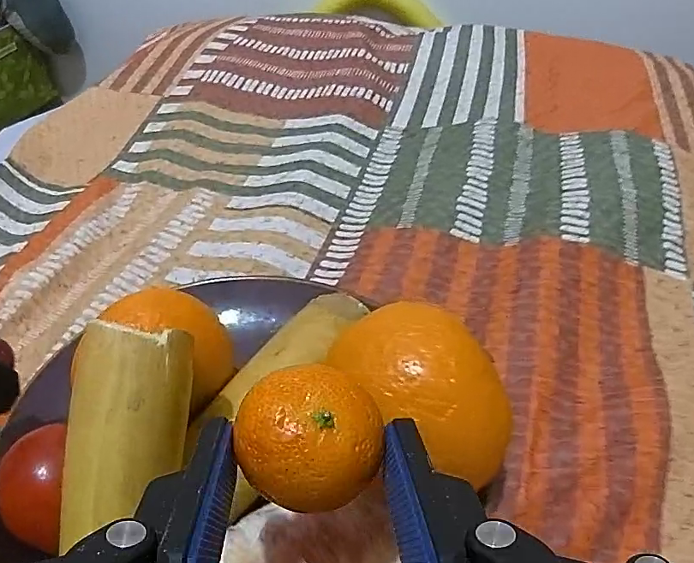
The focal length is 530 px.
* **farther from viewpoint the tomato at (31, 487) vs the mandarin at (309, 438):** tomato
* **Distance (point (330, 180), the mandarin at (309, 438)) (centimetres):** 25.5
* **direct distance point (233, 310)–the tomato at (31, 487) (centimetres):** 12.1
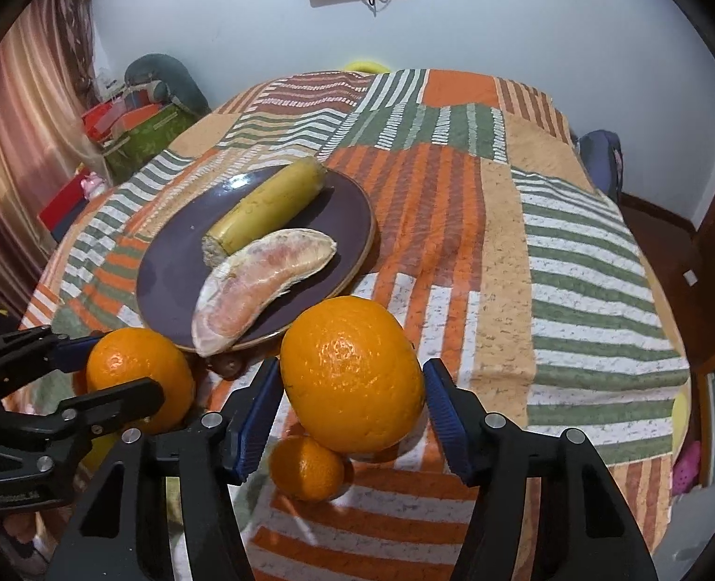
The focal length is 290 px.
* **farther from viewpoint point (421, 290) vs the small mandarin at (308, 468):** point (421, 290)
* **Distance (point (512, 139), the small mandarin at (308, 468)) (centimetres):** 36.5
* **direct distance point (374, 393)–point (465, 290) (centimetres):** 10.3
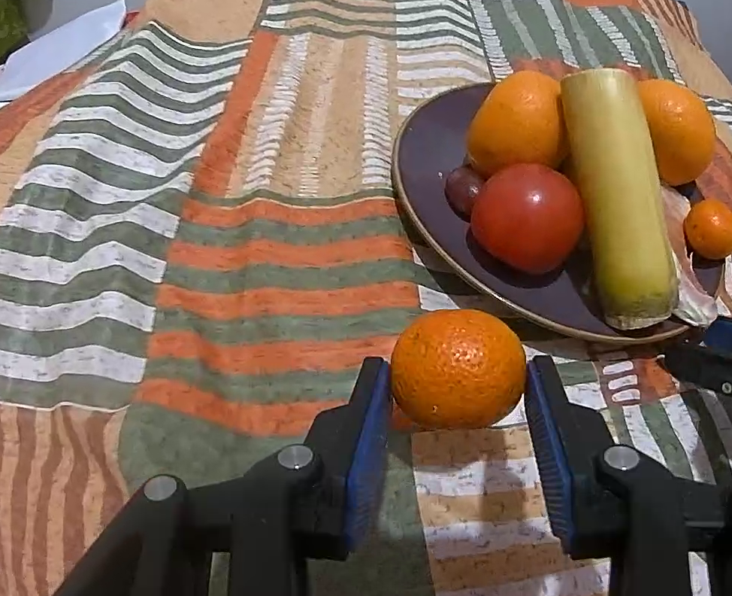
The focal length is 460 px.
* **farther from viewpoint point (651, 585) vs the striped patchwork cloth at (198, 220):** striped patchwork cloth at (198, 220)
* **Distance (the striped patchwork cloth at (198, 220), the dark plate at (431, 144)) (centimetres):** 12.9
* **direct distance the mandarin at (458, 370)–point (651, 585) (centimetres):** 6.8
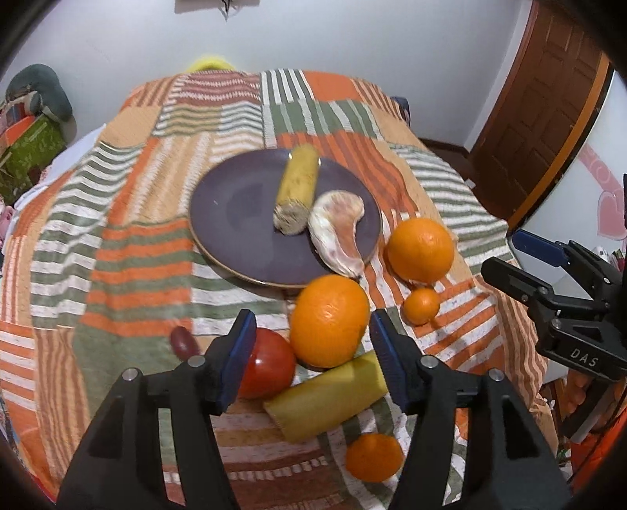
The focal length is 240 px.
* **farther from viewpoint the purple plate at (235, 220) vs point (204, 310):** purple plate at (235, 220)
* **Distance (the red tomato at (266, 363), the pomelo segment at (336, 232)) (centimetres):** 12.0
* **direct distance the purple plate at (235, 220)–the grape at (182, 341) (centimetres):** 12.3
